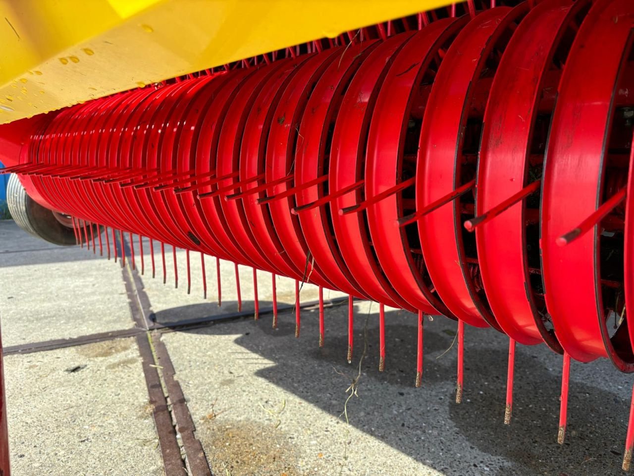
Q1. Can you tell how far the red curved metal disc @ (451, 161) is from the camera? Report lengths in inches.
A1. Depth: 25.5 in.

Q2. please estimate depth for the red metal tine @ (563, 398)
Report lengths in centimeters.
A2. 69.5 cm from the camera.

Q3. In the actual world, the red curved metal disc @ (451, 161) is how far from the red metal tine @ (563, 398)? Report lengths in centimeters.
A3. Close to 27.0 cm.

